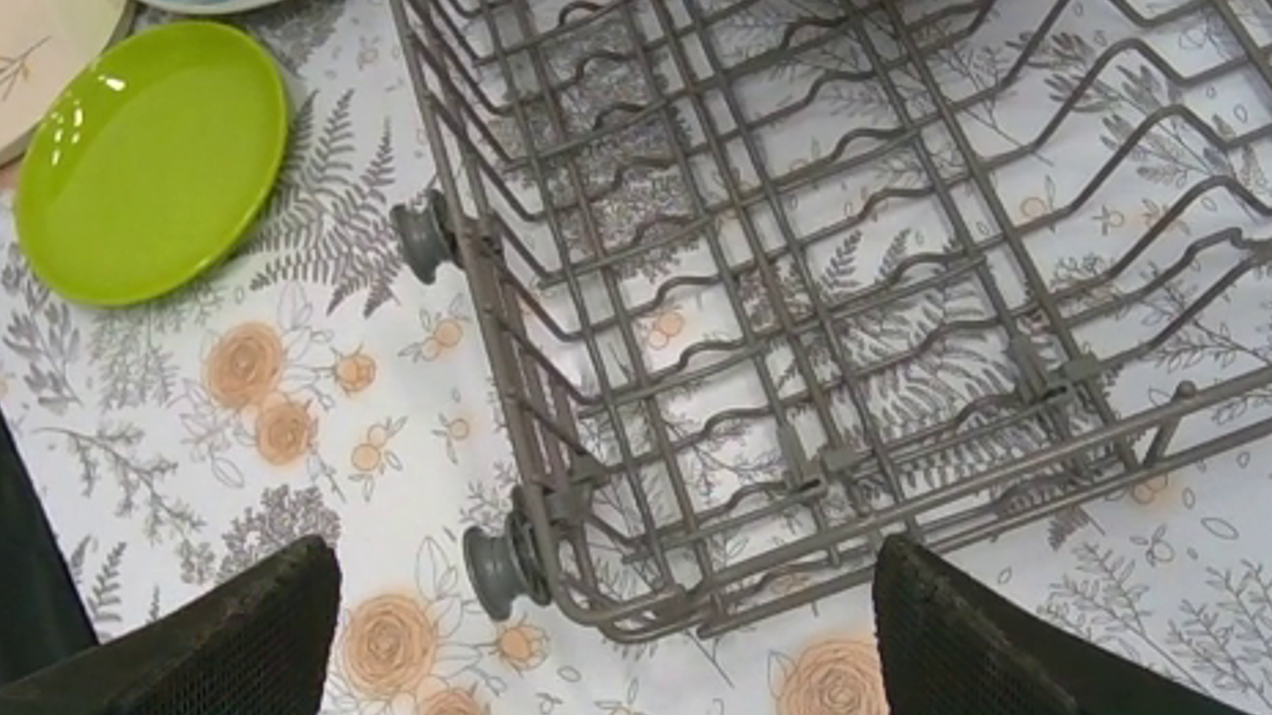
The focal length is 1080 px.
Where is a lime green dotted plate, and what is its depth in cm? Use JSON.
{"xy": [157, 149], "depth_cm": 52.0}
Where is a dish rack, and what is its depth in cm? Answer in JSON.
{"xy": [796, 215], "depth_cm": 41.3}
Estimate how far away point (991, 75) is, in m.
0.408
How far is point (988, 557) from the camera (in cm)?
35.7
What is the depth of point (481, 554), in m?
0.305
